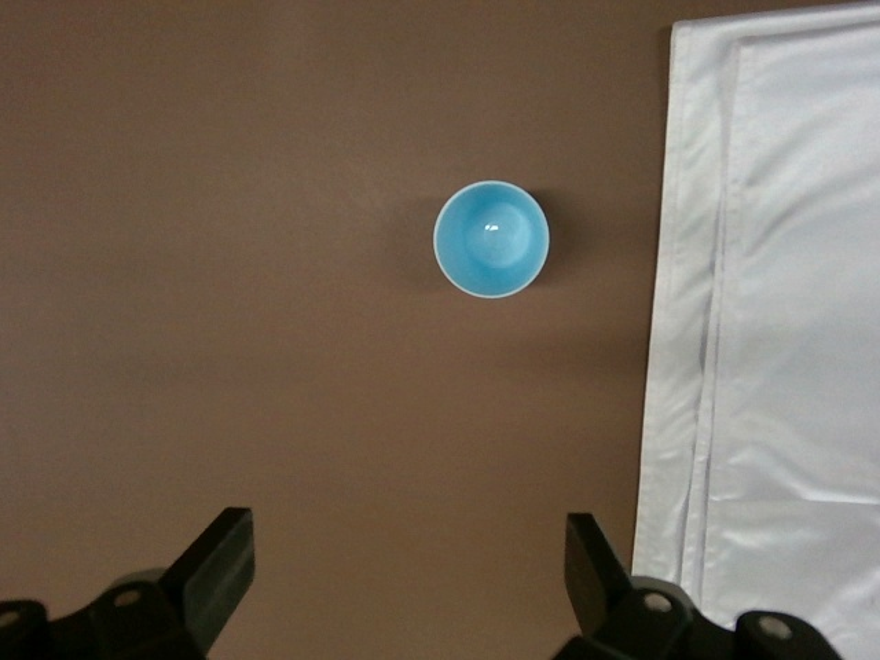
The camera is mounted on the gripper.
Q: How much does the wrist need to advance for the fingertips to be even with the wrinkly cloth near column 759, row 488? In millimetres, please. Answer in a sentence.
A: The approach-axis offset between the TCP and the wrinkly cloth near column 759, row 488 is 267 mm.
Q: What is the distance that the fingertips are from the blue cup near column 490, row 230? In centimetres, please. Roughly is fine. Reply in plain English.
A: Straight-line range from the fingertips to the blue cup near column 490, row 230: 30 cm.
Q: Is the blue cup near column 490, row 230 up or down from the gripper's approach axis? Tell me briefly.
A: It's up.
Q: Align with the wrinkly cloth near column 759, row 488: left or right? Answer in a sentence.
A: To bring the tool in line with the wrinkly cloth near column 759, row 488, nudge it right.
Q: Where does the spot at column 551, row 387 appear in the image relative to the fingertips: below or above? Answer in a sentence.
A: The spot at column 551, row 387 appears above the fingertips in the image.
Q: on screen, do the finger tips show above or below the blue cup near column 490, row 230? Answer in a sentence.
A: The finger tips appear below the blue cup near column 490, row 230 in the picture.
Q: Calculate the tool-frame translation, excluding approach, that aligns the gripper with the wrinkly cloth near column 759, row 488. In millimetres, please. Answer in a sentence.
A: Move the gripper 271 mm to the right and 88 mm down.
